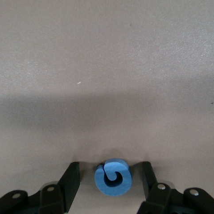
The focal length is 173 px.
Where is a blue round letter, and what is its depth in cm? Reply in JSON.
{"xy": [113, 178], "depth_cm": 14.5}
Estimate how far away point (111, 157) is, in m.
0.151
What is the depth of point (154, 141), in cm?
14.8
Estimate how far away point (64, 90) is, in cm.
14.3
